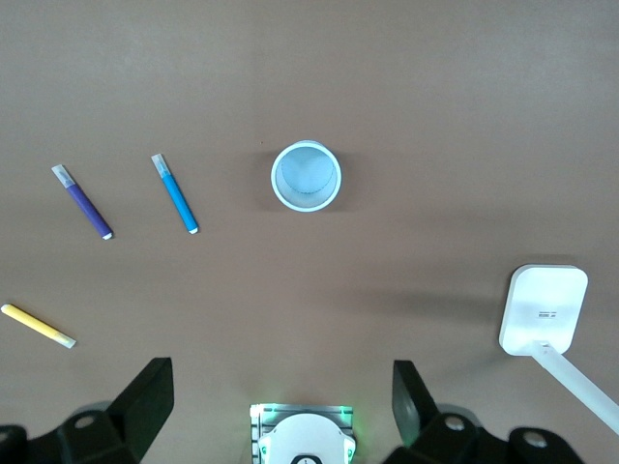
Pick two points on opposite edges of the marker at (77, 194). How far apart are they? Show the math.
Real size ≈ 13.4 cm
Edges: (56, 166), (110, 238)
Size in pixels = sqrt((110 - 56)^2 + (238 - 166)^2) = 90 px
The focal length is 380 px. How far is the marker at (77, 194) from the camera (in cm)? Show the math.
Distance = focal length * real size / size in pixels = 380 * 13.4 / 90 = 56.6 cm
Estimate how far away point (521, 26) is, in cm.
51.0
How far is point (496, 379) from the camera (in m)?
0.686
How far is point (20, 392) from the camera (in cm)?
70.9
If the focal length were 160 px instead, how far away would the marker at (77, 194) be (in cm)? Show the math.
Distance = focal length * real size / size in pixels = 160 * 13.4 / 90 = 23.8 cm
